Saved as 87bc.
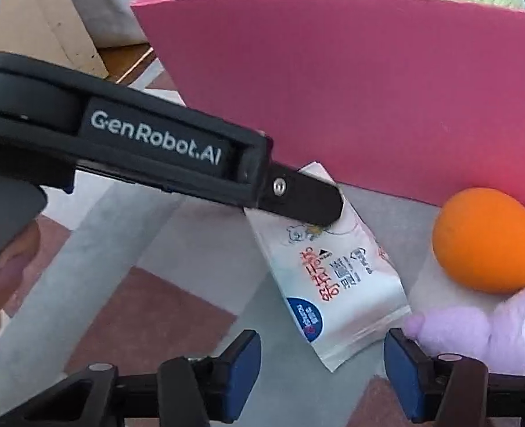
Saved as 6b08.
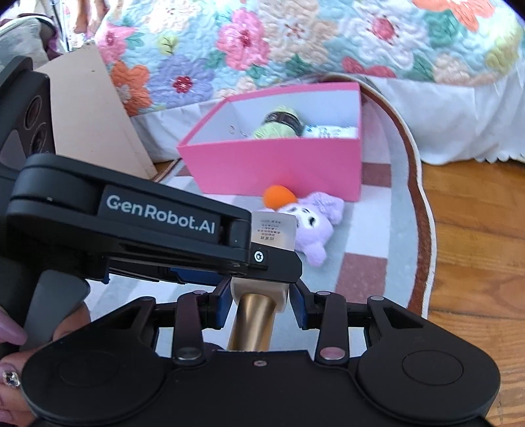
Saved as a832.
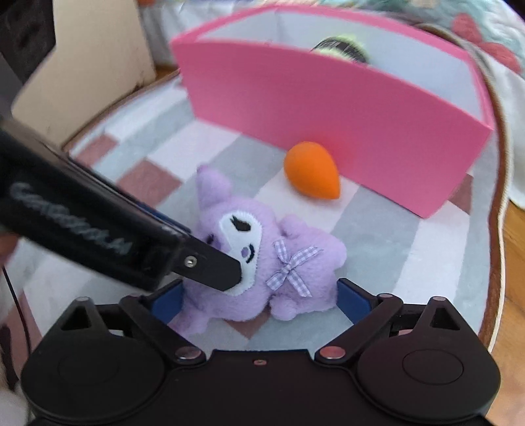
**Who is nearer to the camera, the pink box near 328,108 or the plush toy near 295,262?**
The nearer one is the plush toy.

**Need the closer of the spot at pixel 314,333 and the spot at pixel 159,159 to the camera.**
The spot at pixel 314,333 is closest.

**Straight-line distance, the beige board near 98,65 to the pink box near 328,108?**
Around 37.9 cm.

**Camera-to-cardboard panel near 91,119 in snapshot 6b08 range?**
It's about 38.9 cm away.

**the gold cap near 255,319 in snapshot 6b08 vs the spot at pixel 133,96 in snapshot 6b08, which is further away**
My answer is the spot at pixel 133,96 in snapshot 6b08.

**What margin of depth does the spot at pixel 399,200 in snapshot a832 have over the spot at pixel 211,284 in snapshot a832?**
The spot at pixel 399,200 in snapshot a832 is 7.9 cm farther back.

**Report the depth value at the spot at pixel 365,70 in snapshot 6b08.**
Maybe 34.5 cm.

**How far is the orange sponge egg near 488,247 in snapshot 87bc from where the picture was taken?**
I'd estimate 14.1 cm.

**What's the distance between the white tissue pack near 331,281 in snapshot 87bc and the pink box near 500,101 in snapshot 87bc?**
~8.9 cm

